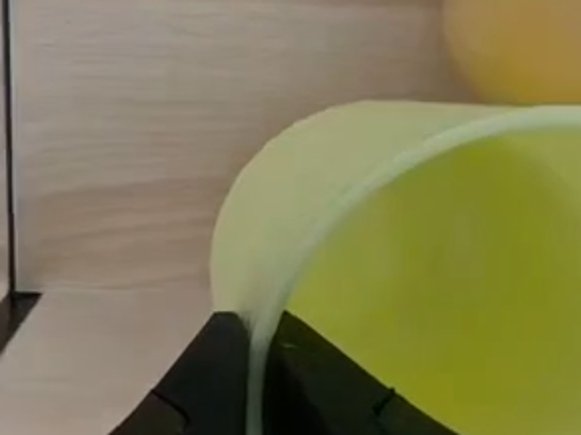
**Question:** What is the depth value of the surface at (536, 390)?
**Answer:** About 144 millimetres from the camera.

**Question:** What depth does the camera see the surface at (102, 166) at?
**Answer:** Somewhere near 171 millimetres.

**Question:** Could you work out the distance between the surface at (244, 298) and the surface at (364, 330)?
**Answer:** roughly 75 millimetres

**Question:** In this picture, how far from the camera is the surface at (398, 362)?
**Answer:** Looks like 164 millimetres.

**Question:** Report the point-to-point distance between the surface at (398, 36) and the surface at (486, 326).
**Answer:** Somewhere around 80 millimetres.

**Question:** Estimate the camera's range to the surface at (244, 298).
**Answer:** It's 102 millimetres away.

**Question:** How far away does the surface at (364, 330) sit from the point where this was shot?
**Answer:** I'd estimate 171 millimetres.

